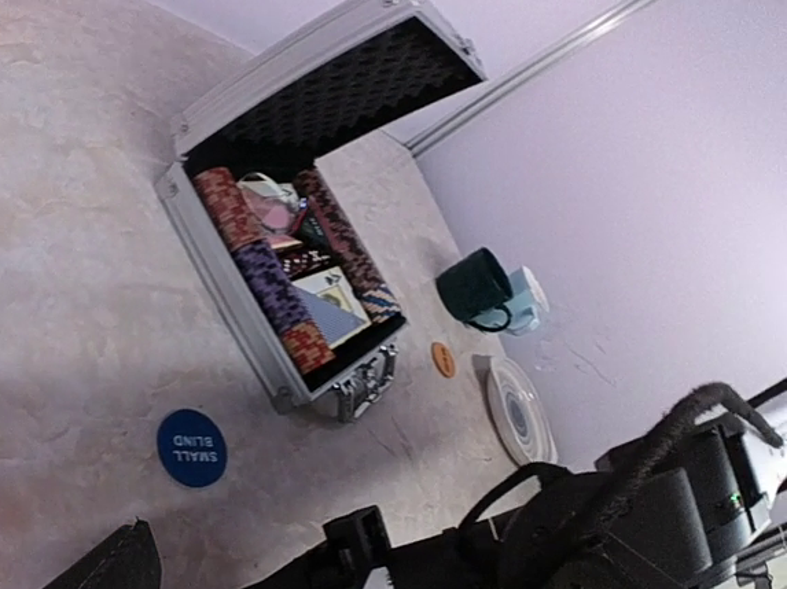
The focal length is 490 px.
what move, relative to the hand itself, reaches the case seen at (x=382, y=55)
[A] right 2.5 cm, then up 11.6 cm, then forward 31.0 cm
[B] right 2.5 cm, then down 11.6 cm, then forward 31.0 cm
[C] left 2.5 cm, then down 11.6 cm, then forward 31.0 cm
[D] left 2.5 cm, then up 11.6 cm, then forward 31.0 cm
A
